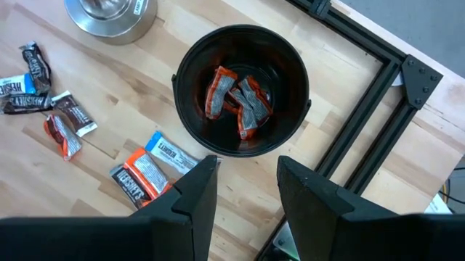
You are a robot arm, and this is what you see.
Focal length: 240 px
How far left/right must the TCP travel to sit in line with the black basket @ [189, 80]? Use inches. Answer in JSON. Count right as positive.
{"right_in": -2.6}

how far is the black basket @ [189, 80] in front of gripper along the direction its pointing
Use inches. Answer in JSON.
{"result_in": 8.0}

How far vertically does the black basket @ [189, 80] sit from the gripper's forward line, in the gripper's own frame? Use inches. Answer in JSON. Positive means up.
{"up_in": 0.4}

